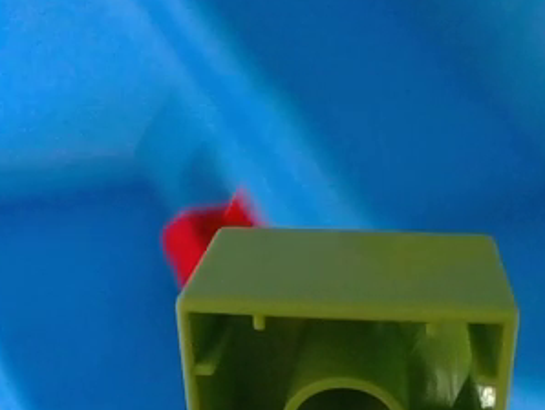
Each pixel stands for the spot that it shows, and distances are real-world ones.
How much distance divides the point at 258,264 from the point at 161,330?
9.17 inches

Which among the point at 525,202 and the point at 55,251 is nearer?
the point at 525,202

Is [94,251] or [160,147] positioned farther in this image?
[160,147]

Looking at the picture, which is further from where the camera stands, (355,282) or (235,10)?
(235,10)

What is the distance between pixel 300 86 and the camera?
0.557 ft

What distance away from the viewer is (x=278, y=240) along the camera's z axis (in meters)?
0.082

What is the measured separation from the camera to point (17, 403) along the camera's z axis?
9.87 inches

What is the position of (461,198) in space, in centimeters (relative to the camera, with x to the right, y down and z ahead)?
(4.7, -0.2, 17.6)

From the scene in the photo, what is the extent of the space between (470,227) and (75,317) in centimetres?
17.2

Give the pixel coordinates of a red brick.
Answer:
[200, 238]

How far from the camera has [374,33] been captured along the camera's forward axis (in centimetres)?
21.7

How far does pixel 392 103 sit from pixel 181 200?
17.0cm

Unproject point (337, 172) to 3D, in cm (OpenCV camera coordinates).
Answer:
(1.4, -0.7, 15.3)

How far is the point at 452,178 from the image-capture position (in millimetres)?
182

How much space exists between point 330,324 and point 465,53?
0.611ft

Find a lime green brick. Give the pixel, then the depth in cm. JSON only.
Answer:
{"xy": [346, 363], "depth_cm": 7.2}

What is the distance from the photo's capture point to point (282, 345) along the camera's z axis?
3.13 inches

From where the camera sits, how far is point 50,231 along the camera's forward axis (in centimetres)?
30.4

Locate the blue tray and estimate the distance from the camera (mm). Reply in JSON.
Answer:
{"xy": [30, 269], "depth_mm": 287}

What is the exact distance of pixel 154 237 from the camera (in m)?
0.333
